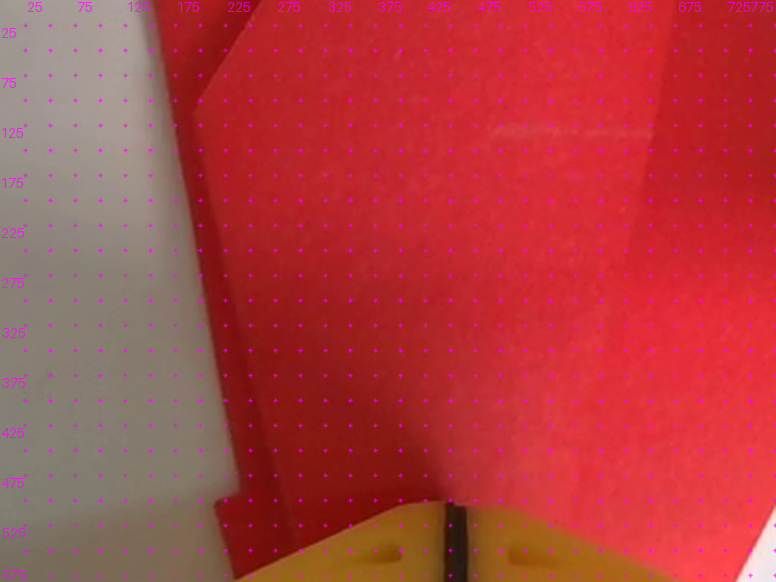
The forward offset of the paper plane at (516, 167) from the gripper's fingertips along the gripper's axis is 1.0 inches.
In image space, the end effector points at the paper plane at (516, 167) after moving up.
